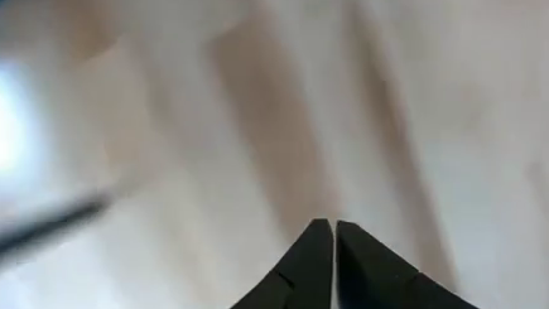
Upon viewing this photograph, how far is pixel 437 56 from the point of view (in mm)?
196

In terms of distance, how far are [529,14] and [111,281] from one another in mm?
288

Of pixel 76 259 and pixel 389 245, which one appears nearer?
pixel 389 245

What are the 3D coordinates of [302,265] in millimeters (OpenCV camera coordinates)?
(5, 21, 76)

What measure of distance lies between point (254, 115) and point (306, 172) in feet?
0.138

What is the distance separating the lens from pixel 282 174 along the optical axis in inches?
9.06

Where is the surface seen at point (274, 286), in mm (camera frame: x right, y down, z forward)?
(0, 22, 67)

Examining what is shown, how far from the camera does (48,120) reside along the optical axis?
259 millimetres

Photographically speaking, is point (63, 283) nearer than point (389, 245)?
No

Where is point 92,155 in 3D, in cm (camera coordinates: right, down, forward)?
(-11.0, 0.1, 25.7)

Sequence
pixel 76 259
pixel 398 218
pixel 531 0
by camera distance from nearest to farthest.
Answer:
pixel 531 0
pixel 398 218
pixel 76 259

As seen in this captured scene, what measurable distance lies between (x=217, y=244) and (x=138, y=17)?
0.137m

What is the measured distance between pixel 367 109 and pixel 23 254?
0.254 meters

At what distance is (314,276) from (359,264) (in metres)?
0.011

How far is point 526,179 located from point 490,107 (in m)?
0.042

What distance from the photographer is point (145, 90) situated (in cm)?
23.8

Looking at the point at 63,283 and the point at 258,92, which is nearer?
the point at 258,92

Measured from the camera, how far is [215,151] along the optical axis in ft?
0.776

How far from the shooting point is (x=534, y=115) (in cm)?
19.1

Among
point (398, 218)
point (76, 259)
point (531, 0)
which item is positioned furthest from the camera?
point (76, 259)

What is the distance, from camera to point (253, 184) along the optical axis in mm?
236

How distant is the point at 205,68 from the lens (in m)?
0.226

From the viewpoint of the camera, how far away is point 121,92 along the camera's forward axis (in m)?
0.242
